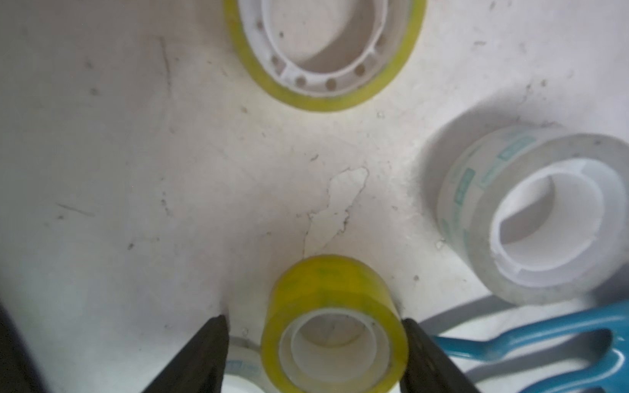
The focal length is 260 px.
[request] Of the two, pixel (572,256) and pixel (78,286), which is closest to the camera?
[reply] Pixel (572,256)
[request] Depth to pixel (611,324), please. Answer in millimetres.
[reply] Approximately 85 millimetres
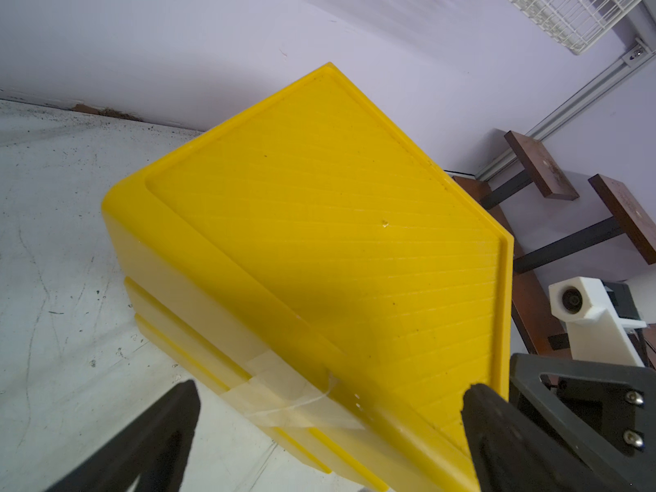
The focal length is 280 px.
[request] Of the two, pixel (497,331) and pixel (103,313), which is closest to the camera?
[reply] Pixel (497,331)
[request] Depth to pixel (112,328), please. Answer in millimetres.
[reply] Approximately 269 millimetres
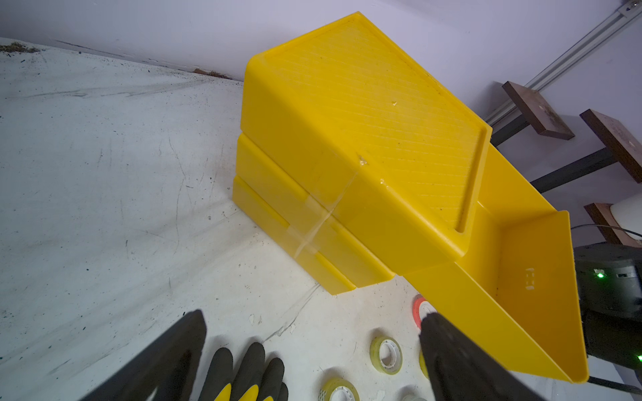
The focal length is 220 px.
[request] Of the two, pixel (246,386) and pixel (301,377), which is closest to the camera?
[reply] Pixel (246,386)
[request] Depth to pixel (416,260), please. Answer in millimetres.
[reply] Approximately 179 millimetres
